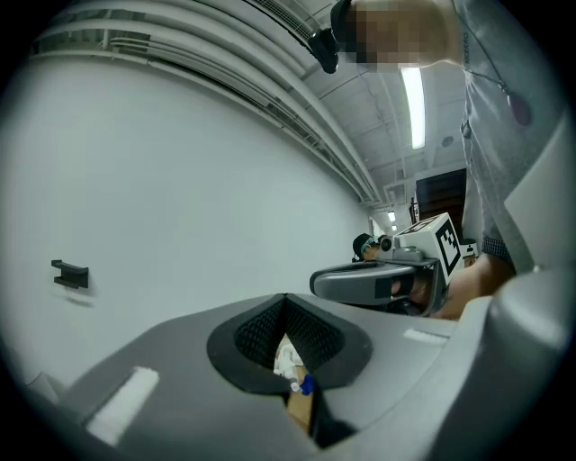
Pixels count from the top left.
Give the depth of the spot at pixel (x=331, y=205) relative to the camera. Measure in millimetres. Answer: Close to 1769mm.
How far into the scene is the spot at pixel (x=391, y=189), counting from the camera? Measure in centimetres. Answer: It's roughly 241.8cm from the lens.
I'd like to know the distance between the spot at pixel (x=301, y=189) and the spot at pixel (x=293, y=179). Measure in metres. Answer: Best guess: 0.133m.
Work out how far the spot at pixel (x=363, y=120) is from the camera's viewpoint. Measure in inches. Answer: 51.5in, roughly.
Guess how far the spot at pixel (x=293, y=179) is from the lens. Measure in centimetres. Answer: 128.2cm.
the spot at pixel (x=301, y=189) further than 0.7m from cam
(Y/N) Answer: Y
